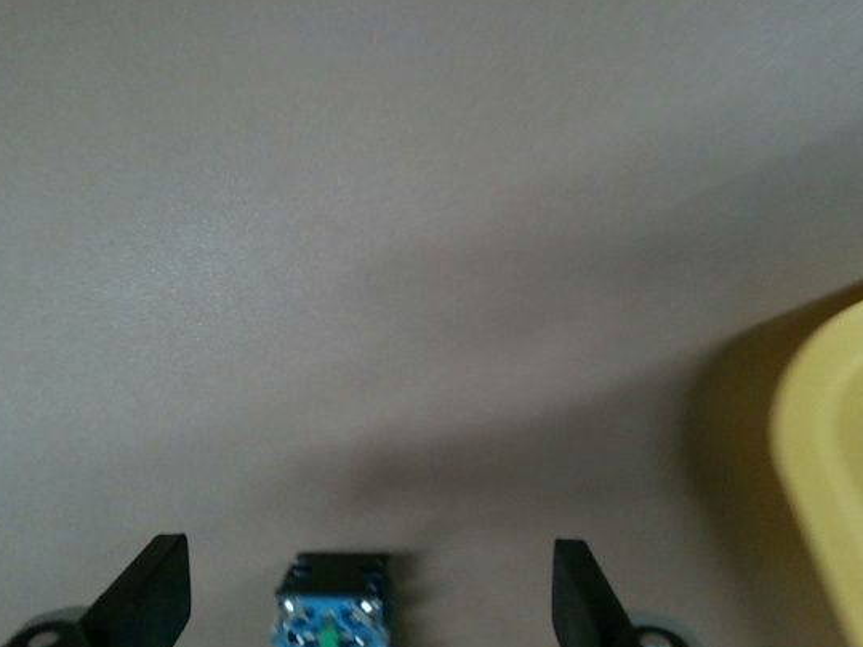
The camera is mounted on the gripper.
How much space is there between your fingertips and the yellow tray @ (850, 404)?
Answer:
153 millimeters
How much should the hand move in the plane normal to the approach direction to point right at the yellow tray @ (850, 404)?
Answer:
right by 146 millimeters and up by 32 millimeters
